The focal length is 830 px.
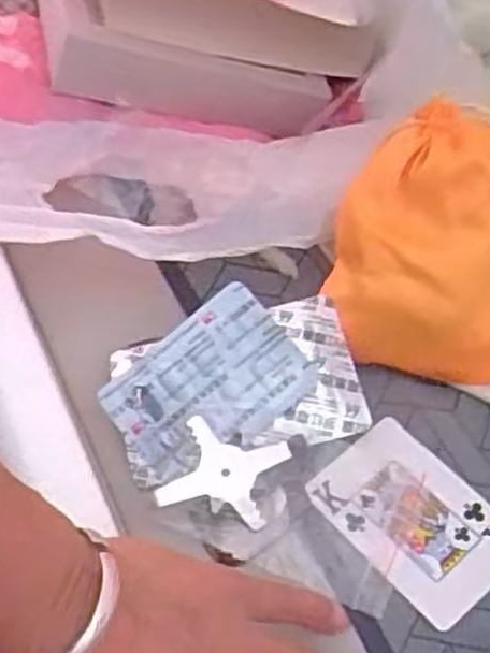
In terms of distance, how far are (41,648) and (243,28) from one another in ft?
1.114

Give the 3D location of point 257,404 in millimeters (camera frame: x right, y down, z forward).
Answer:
(5, 35, 370)

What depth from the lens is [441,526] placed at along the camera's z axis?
0.355m

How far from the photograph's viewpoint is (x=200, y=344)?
1.234 feet

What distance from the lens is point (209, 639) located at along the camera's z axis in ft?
0.934

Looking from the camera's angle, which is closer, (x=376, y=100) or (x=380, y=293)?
(x=380, y=293)

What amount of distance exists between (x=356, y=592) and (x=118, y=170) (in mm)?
252

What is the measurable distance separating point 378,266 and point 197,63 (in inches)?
6.60

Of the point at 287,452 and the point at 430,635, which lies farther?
the point at 287,452

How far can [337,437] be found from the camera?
1.230 feet

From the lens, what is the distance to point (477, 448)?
37.4cm

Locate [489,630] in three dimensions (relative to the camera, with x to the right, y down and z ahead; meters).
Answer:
(0.103, 0.128, 0.342)

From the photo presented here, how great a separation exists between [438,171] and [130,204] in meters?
0.162

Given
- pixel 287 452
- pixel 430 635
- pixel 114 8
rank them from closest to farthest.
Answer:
1. pixel 430 635
2. pixel 287 452
3. pixel 114 8

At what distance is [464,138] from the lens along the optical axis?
383 mm

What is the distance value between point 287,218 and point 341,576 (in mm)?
182

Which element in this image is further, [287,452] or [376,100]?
[376,100]

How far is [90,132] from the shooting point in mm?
457

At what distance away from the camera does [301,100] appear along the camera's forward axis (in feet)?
1.586

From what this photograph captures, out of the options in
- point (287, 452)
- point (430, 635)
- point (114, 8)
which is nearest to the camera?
point (430, 635)

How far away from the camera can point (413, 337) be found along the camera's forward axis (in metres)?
0.378

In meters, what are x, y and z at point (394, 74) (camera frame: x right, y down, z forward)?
(0.081, -0.135, 0.470)

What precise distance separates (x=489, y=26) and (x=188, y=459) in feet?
1.178
